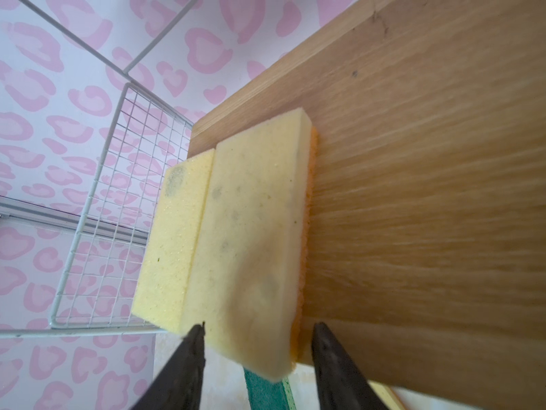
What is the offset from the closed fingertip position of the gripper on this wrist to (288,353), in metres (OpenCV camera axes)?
(0.014, 0.007, 0.003)

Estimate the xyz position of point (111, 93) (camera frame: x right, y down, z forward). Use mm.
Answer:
(-255, -163, 344)

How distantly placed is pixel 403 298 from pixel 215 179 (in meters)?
0.115

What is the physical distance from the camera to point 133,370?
0.588 meters

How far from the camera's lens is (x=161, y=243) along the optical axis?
169 millimetres

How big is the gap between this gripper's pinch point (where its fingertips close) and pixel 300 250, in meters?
0.041

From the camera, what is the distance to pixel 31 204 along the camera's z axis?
20.04 inches

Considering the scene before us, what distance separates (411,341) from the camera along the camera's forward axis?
0.273 ft

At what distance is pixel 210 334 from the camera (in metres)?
0.112

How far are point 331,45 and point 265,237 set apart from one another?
0.404 ft

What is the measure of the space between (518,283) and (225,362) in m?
0.472

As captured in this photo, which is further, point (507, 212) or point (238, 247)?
point (238, 247)

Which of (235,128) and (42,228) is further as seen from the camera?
(42,228)

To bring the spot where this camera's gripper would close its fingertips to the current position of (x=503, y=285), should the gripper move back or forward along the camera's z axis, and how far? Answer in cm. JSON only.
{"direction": "back", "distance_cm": 2.0}

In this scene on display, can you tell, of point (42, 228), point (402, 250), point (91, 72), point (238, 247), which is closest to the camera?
point (402, 250)

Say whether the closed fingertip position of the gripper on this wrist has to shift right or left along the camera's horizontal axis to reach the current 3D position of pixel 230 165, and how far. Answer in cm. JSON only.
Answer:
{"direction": "left", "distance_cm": 1.9}

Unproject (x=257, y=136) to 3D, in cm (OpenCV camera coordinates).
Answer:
(-0.9, -3.7, 13.3)

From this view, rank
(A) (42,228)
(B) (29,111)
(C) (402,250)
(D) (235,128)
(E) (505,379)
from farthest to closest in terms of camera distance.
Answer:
(A) (42,228)
(B) (29,111)
(D) (235,128)
(C) (402,250)
(E) (505,379)

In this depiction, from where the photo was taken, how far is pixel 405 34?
11.8 cm

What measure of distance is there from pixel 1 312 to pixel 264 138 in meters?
0.686

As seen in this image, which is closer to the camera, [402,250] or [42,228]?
[402,250]

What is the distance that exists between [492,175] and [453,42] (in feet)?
0.193

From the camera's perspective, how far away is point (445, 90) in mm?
100

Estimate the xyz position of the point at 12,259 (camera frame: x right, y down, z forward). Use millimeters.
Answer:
(-587, 113, 473)

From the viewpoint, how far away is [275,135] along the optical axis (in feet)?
0.407

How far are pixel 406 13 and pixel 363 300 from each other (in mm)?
133

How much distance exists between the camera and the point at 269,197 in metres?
0.115
